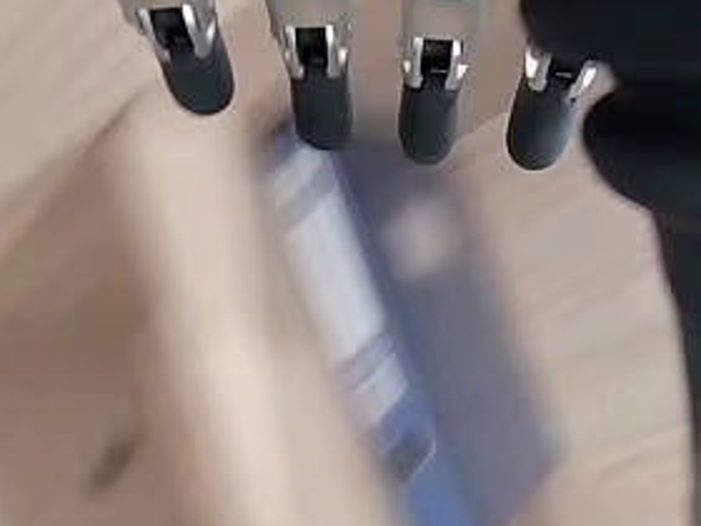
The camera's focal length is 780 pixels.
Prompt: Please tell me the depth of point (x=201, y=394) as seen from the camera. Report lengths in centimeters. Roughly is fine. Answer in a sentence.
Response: Relative to the camera, point (x=201, y=394) sits at a depth of 40 centimeters.

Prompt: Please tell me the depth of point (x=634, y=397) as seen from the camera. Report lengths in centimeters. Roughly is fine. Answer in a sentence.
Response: Relative to the camera, point (x=634, y=397) sits at a depth of 63 centimeters.

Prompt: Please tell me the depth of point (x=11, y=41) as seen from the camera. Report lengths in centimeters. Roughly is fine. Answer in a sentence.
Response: Relative to the camera, point (x=11, y=41) sits at a depth of 37 centimeters.

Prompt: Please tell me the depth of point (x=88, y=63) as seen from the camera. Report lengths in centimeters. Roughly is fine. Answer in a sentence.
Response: Relative to the camera, point (x=88, y=63) sits at a depth of 39 centimeters.

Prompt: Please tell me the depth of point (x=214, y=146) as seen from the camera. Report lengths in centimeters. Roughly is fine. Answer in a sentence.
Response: Relative to the camera, point (x=214, y=146) sits at a depth of 49 centimeters.

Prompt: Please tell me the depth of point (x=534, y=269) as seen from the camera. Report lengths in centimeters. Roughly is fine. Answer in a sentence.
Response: Relative to the camera, point (x=534, y=269) sits at a depth of 67 centimeters.

